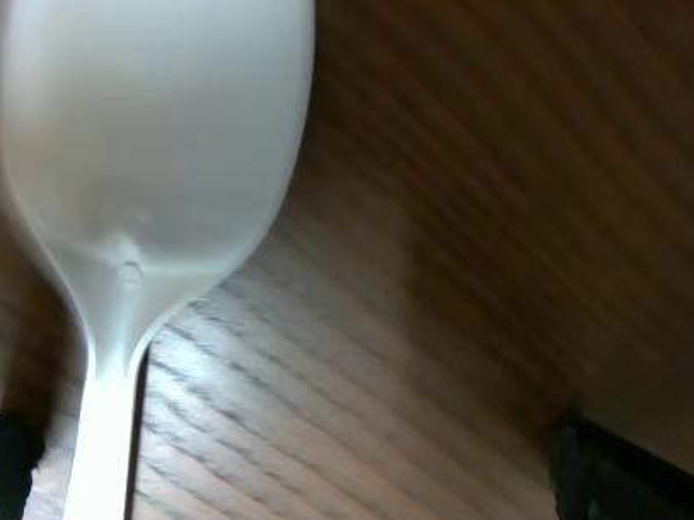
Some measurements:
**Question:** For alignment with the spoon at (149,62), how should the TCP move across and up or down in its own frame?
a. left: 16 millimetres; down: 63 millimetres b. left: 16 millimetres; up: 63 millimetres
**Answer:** b.

